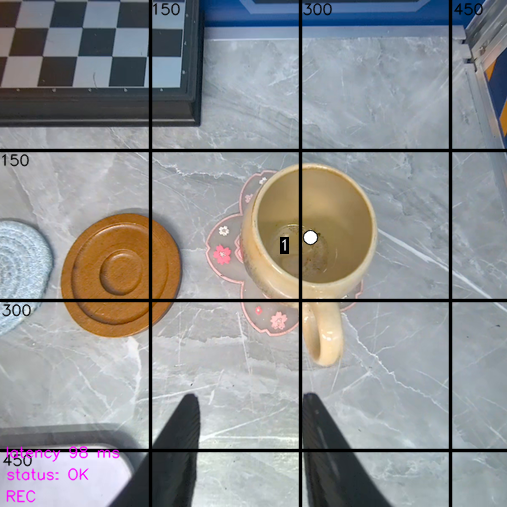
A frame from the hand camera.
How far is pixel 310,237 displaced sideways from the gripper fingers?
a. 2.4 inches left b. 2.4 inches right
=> b
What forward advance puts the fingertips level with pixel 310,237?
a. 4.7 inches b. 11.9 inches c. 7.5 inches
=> c
